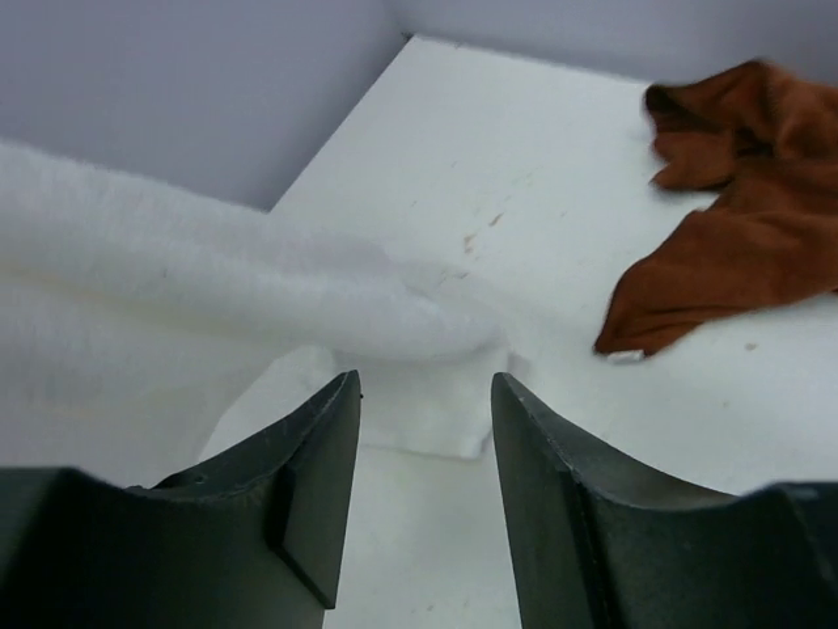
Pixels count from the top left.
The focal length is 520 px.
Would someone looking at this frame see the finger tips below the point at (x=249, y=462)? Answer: No.
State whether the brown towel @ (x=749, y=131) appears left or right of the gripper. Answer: Pretty sure it's right.
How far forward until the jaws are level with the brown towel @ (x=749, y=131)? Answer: 11.8 inches more.
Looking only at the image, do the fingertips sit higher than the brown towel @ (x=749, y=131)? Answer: No.
